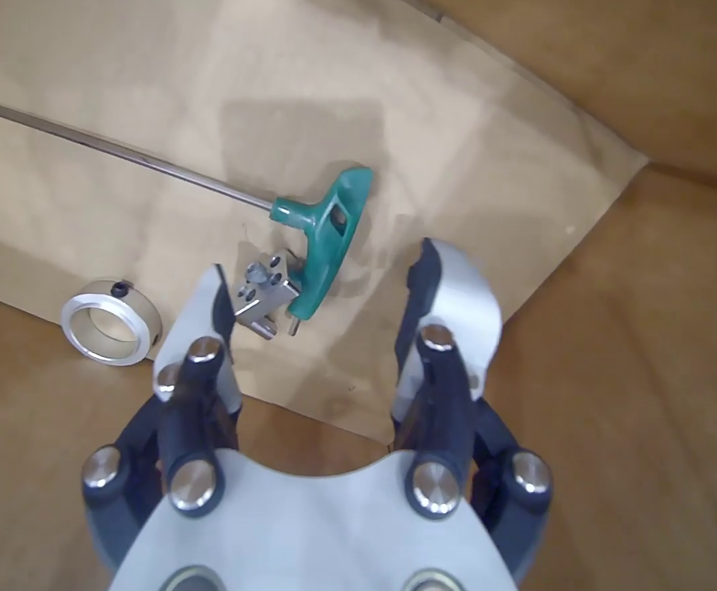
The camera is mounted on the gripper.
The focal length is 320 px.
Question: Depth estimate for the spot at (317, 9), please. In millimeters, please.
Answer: Roughly 102 mm.

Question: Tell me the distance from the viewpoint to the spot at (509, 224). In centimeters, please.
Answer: Roughly 15.3 cm.

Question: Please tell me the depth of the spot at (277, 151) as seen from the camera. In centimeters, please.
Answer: Roughly 12.7 cm.

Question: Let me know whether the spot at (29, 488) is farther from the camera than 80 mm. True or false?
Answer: True.

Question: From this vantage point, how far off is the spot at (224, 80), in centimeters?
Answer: Roughly 11.1 cm.

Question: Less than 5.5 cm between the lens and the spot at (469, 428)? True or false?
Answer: False.

